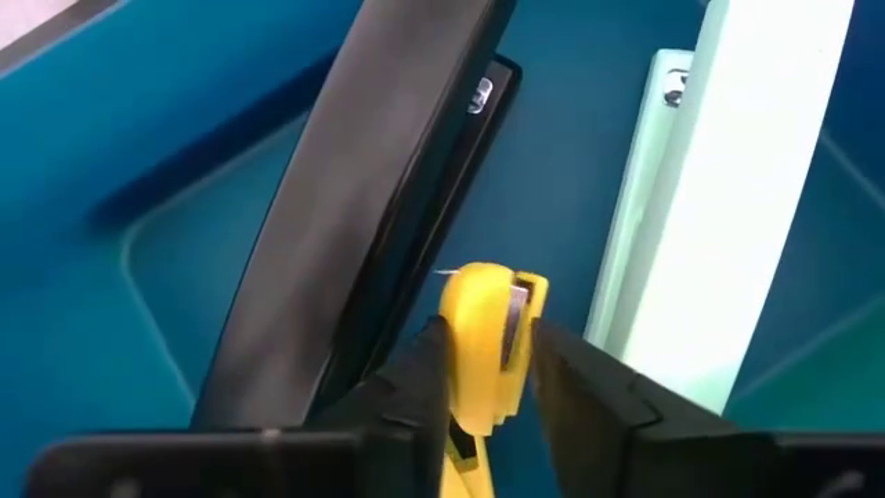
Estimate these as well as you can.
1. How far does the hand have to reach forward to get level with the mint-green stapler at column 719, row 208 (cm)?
~0.5 centimeters
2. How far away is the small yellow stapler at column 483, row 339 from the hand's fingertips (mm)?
~7 millimeters
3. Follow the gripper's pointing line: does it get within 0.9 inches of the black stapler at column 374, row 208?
No
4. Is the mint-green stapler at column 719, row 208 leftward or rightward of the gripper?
Right
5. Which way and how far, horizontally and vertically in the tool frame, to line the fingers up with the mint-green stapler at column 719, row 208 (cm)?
Right: 5.4 centimeters, up: 3.0 centimeters
